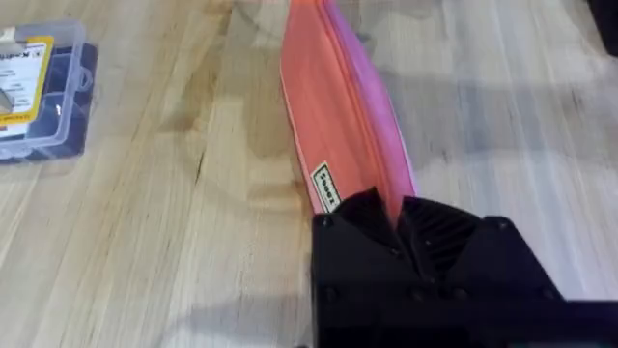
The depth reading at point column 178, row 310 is 255 mm.
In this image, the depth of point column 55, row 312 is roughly 256 mm.
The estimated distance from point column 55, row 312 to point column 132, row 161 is 127 mm.
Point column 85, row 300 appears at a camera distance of 260 mm.
